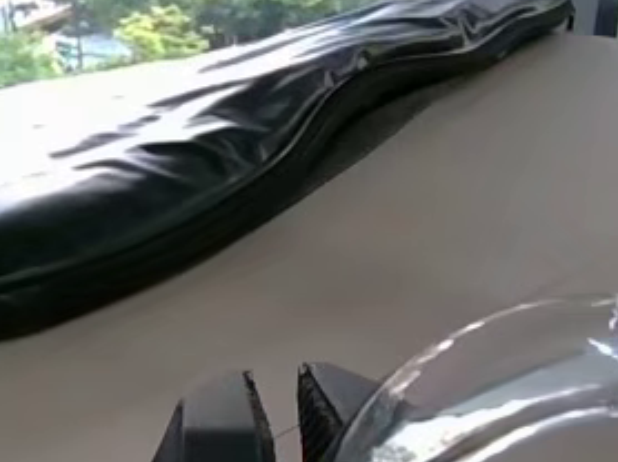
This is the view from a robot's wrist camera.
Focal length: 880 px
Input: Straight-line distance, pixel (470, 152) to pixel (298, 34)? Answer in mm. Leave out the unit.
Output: 163
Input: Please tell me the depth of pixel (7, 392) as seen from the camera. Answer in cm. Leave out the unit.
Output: 22.8
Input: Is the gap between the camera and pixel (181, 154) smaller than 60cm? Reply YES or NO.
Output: YES.
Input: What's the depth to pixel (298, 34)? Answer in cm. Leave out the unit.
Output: 54.6
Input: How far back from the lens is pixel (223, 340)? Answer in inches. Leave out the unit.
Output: 10.1
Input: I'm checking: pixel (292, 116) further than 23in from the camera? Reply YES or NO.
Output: NO.
